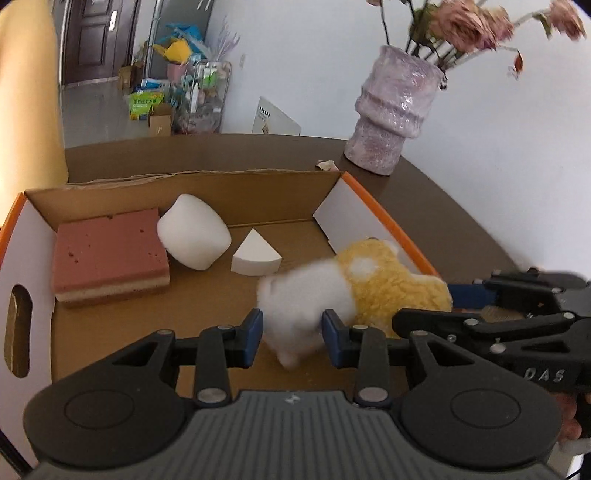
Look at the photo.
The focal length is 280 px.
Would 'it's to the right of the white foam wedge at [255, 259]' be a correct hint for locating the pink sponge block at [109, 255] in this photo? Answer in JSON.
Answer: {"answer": "no"}
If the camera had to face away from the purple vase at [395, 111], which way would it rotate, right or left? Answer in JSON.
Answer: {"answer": "left"}
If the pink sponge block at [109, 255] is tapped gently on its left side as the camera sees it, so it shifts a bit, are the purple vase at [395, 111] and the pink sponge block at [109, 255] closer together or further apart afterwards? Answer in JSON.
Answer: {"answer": "closer together"}
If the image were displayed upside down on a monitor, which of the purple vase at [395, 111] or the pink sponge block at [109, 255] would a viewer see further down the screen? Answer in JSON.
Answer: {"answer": "the purple vase"}
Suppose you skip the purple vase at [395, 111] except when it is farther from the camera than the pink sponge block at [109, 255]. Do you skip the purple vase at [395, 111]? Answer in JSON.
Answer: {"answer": "no"}
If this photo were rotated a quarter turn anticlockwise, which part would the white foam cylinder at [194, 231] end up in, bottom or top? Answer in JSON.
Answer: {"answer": "bottom"}
